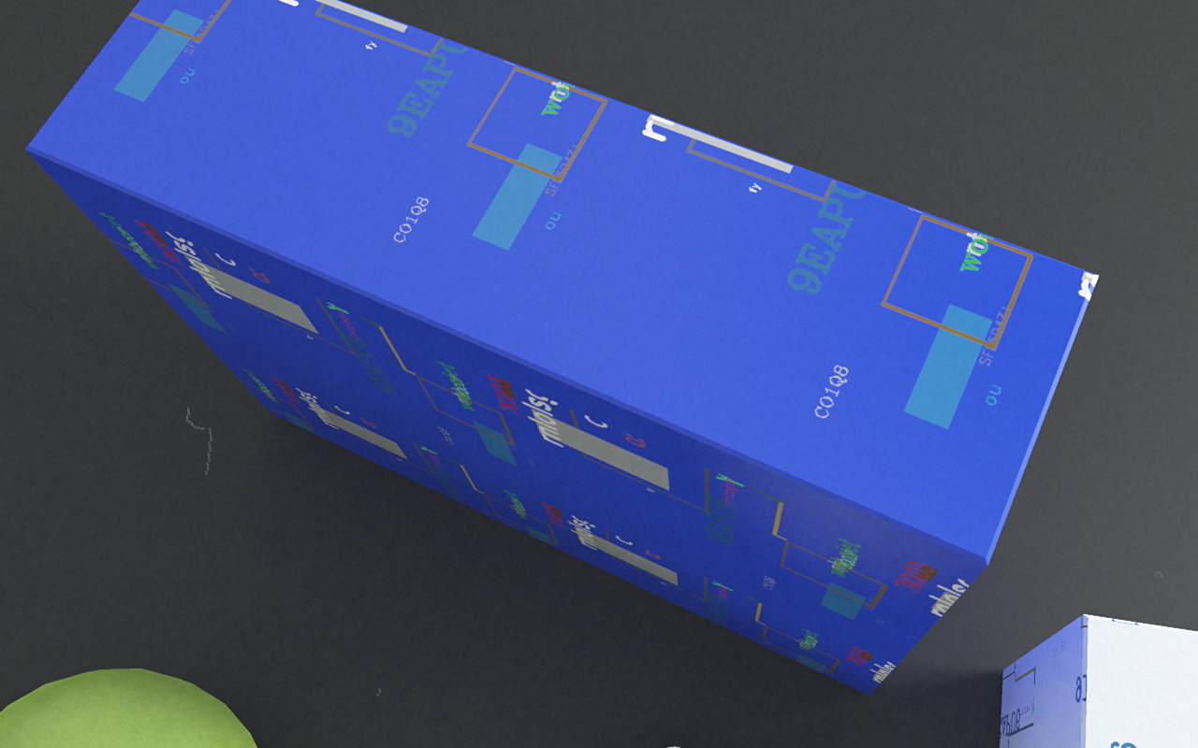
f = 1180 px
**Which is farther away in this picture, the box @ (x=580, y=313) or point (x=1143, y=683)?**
point (x=1143, y=683)

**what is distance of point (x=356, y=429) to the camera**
0.339 m

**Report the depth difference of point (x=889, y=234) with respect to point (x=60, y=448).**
-0.165 m

